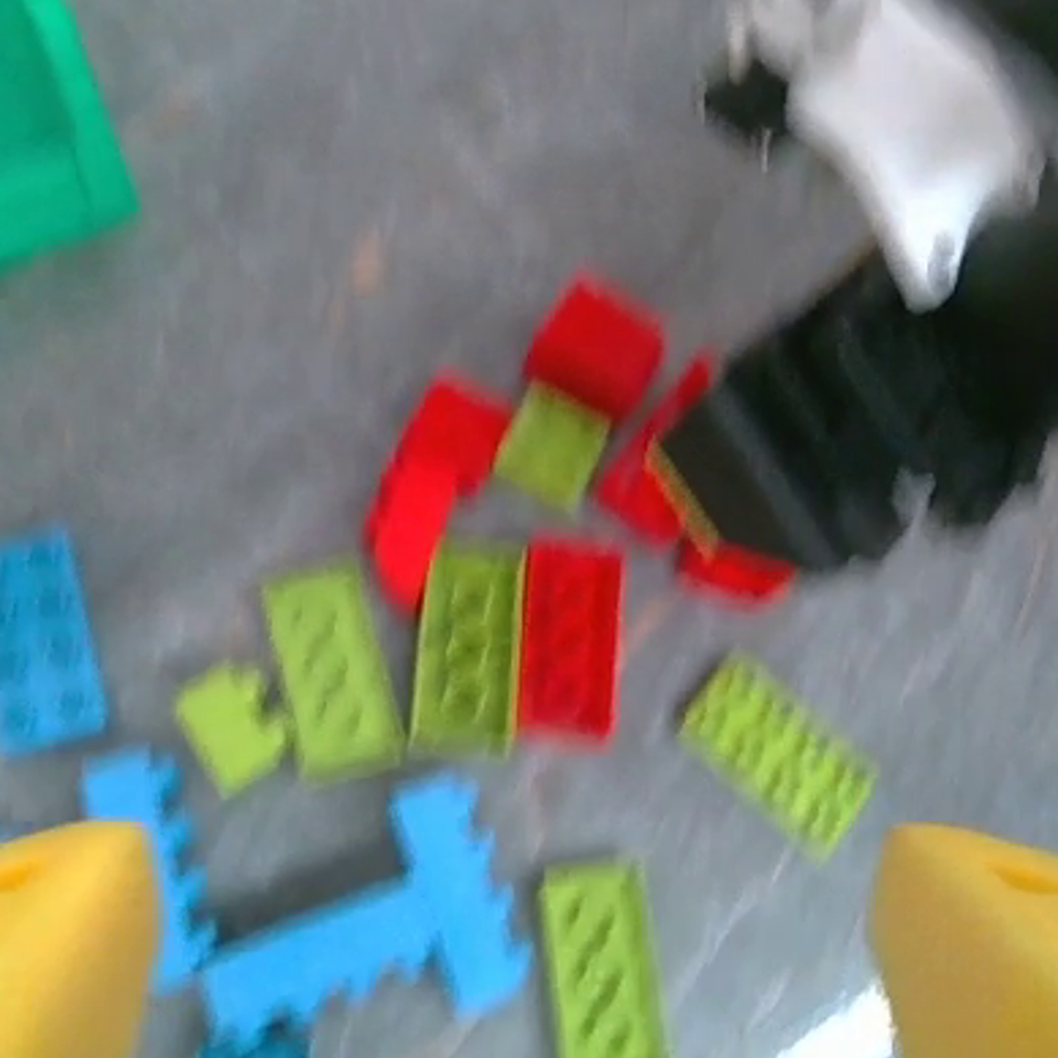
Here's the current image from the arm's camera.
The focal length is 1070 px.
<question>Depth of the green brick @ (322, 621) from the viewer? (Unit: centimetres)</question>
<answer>Around 35.1 cm.</answer>
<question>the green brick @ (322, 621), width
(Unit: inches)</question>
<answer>About 1.3 in, judging by the image.</answer>
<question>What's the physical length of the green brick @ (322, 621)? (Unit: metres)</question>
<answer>Roughly 0.067 m.</answer>
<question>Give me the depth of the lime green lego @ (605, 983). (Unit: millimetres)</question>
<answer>Roughly 327 mm from the viewpoint.</answer>
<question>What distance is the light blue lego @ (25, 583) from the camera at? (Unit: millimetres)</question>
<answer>About 329 mm from the camera.</answer>
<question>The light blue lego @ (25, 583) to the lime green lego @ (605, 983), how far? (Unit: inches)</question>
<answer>approx 8.5 in</answer>
